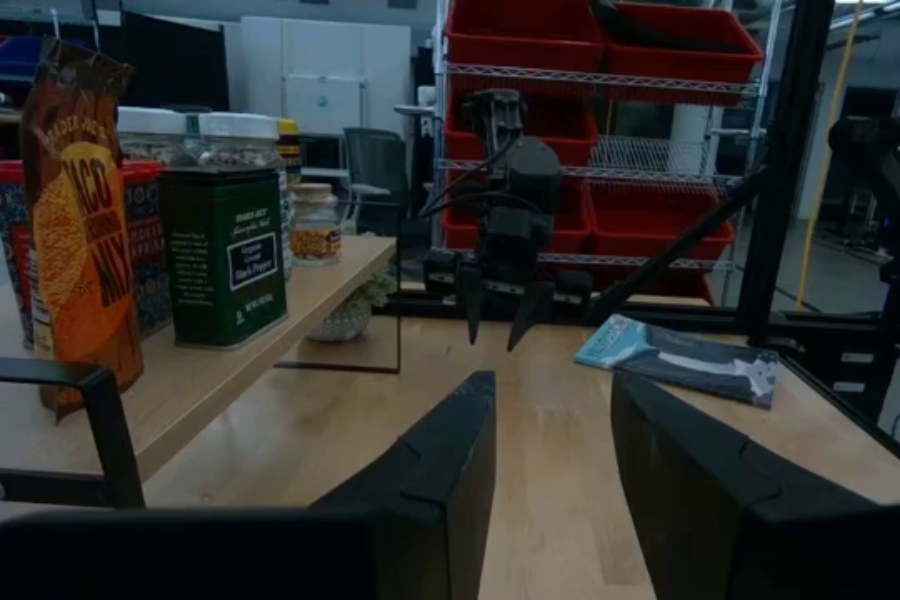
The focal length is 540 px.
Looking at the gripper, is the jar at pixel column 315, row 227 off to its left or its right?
left
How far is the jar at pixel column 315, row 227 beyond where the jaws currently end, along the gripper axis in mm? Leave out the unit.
302
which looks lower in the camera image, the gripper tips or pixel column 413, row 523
pixel column 413, row 523
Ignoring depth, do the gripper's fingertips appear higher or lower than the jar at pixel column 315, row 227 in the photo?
lower
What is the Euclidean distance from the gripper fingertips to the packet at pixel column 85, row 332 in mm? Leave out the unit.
180
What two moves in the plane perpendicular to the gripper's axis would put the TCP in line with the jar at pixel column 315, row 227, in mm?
left: 158, down: 27
